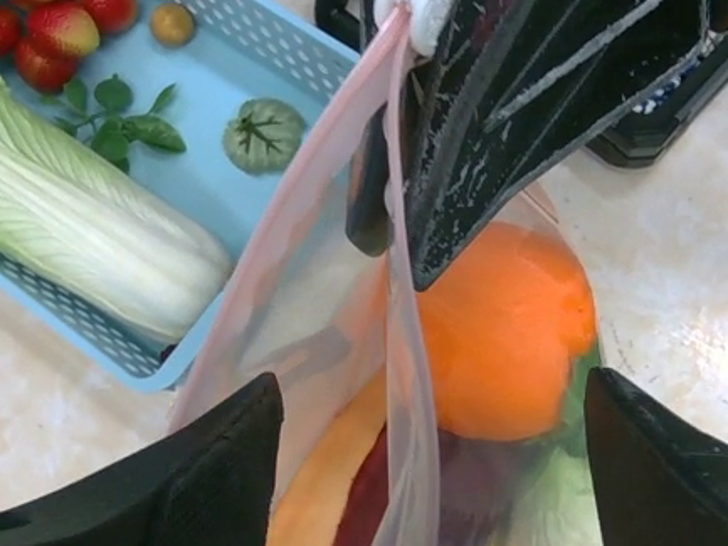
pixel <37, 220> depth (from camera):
39.0 cm
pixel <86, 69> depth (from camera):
51.5 cm
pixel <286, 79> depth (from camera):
48.9 cm
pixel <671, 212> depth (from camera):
43.0 cm
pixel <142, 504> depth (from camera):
8.0 cm
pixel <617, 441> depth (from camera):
11.7 cm
